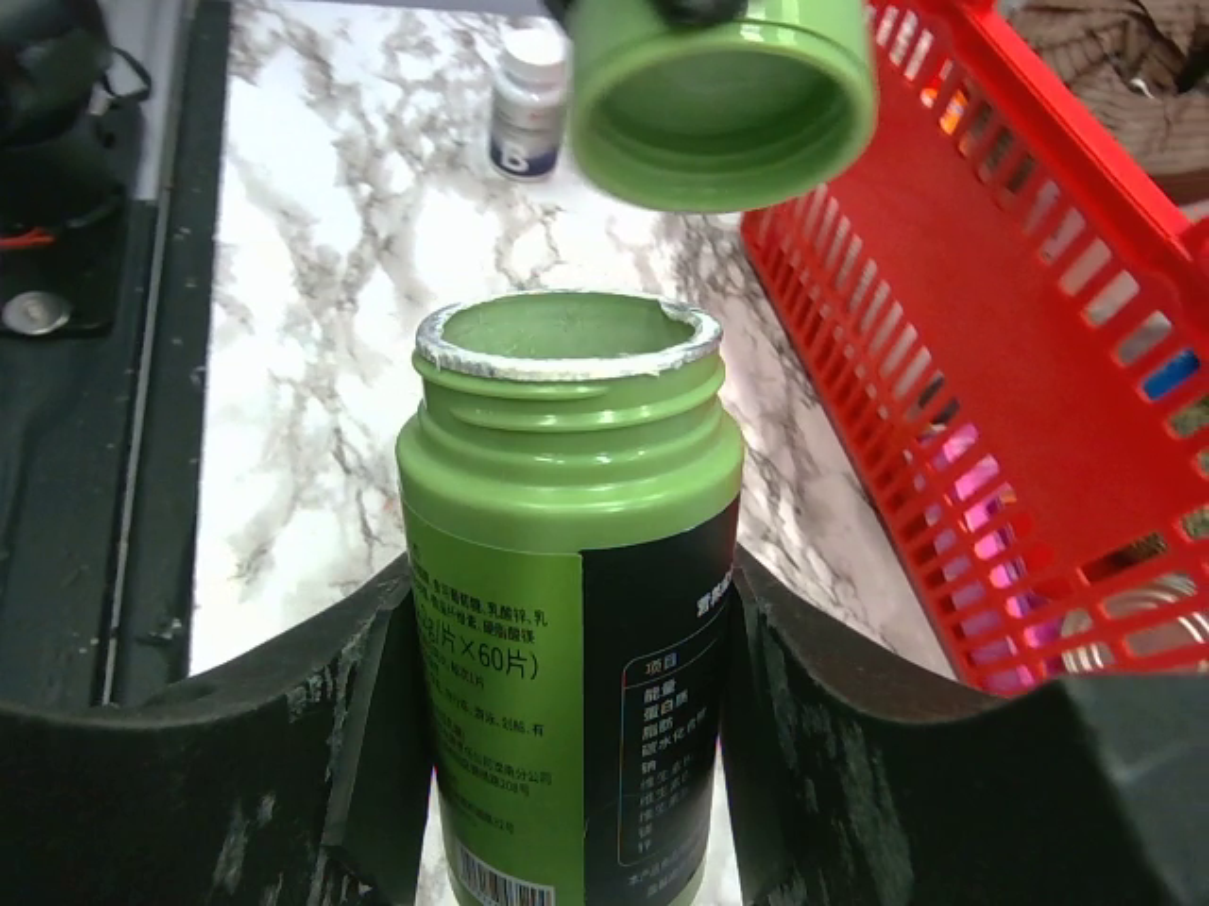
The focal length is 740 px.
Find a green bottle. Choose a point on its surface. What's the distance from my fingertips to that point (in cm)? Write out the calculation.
Where the fingertips would meet: pixel (579, 555), depth ≈ 14.9 cm
Green bottle: pixel (573, 444), depth ≈ 8.5 cm
Ahead = object depth − fingertip depth = 8.5 − 14.9 = -6.4 cm
Right of the fingertips ≈ 0.2 cm
Down from the fingertips ≈ -2.1 cm
Total distance = √(ahead² + right² + down²) = √((-6.4)² + 0.2² + (-2.1)²) = 6.7 cm
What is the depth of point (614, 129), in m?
0.126
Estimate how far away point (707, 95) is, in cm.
12.4
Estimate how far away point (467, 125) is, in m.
0.554
